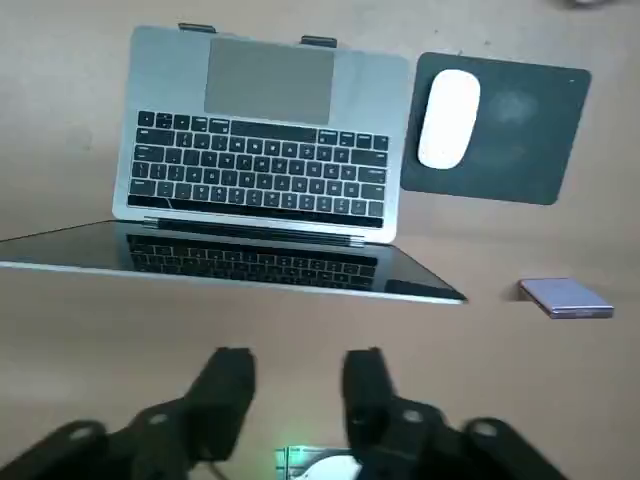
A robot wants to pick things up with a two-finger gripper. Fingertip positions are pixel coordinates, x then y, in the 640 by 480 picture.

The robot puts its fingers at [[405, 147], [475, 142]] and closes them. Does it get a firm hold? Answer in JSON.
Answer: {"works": true}

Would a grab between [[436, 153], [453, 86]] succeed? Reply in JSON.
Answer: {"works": false, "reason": "too_narrow"}

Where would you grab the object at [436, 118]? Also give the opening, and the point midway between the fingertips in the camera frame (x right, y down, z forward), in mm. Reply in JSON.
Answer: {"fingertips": [[413, 115], [476, 126]], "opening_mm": 79, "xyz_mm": [147, -149, 466]}

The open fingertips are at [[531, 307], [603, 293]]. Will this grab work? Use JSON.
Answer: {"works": true}

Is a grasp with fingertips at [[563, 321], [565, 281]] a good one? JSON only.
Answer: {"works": true}

